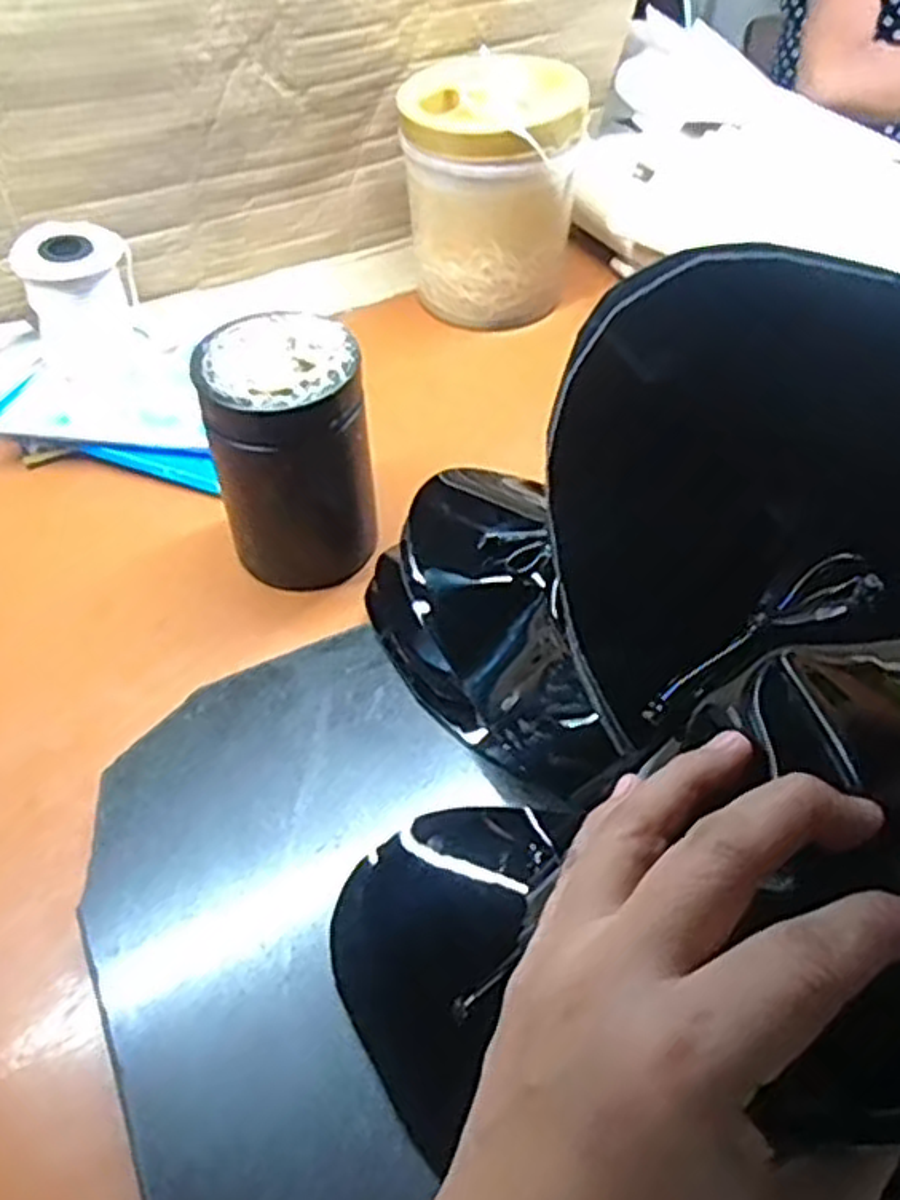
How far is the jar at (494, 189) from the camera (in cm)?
74.7
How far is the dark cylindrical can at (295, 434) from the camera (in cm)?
55.2
